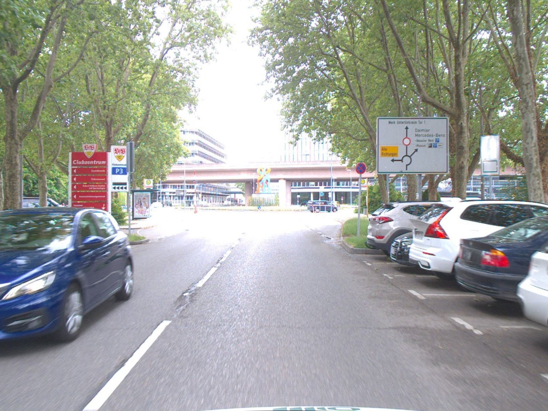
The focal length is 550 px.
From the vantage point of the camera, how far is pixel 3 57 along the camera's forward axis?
1495cm

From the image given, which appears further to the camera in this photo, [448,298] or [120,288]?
[448,298]

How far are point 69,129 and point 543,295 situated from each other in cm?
5053

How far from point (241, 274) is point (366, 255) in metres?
5.64

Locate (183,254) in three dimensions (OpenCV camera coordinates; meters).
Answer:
(-2.79, 1.44, 17.06)

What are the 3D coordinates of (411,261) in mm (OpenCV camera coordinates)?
(2825, 1097, 11266)

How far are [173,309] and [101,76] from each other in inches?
1265

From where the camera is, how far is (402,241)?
1301 cm

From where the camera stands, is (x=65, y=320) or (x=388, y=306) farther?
(x=388, y=306)

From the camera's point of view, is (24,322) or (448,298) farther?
(448,298)

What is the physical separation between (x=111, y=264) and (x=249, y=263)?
6.85 meters

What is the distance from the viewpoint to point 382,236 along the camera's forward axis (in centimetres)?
1504

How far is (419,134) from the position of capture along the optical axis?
1927 centimetres

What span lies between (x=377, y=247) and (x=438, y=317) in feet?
24.7

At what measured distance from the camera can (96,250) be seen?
7.45 m

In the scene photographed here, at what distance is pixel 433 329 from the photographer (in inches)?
269

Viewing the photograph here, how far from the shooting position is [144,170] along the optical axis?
2547 inches

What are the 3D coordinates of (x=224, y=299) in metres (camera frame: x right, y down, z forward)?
(-0.80, 1.45, 8.94)

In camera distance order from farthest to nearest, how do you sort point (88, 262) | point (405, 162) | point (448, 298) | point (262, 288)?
1. point (405, 162)
2. point (262, 288)
3. point (448, 298)
4. point (88, 262)

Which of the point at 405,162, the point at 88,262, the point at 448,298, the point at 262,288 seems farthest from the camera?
the point at 405,162

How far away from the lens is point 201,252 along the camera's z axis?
697 inches

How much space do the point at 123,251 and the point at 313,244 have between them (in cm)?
1285

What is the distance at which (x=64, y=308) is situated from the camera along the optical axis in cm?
629
